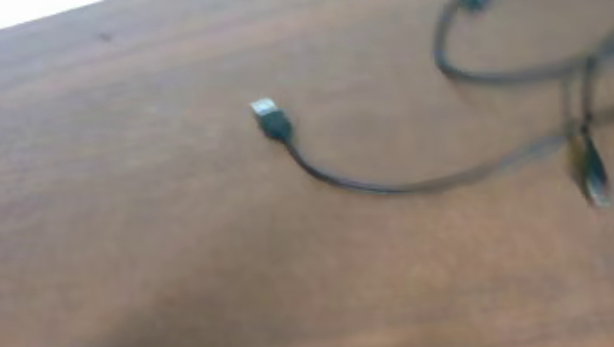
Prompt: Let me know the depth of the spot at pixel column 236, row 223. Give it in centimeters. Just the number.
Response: 30.1

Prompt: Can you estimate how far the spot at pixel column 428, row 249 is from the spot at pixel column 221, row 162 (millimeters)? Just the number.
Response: 140

